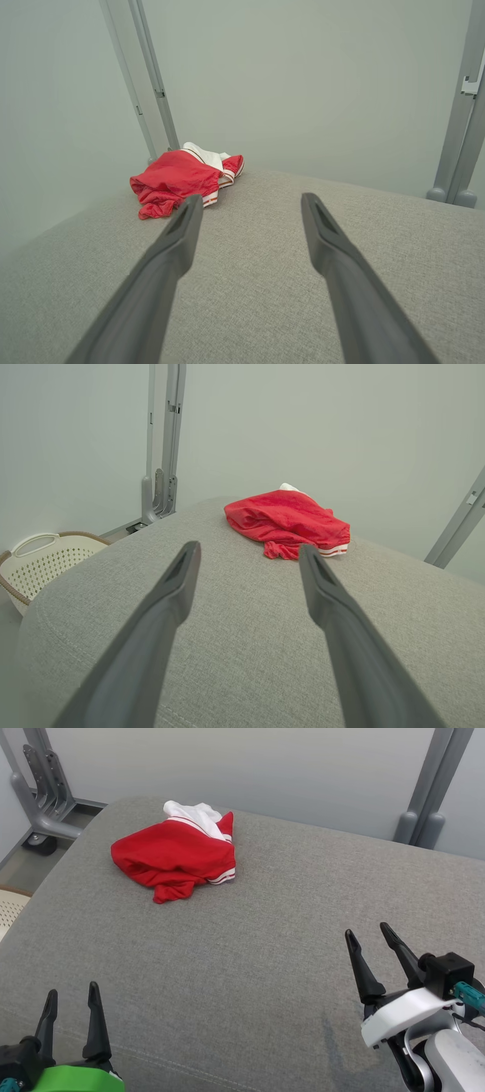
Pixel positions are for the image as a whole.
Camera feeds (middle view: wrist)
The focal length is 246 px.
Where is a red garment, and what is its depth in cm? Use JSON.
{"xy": [287, 522], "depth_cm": 38.3}
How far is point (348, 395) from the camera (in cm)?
67.4
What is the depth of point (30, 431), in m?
0.505
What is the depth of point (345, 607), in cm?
7.1
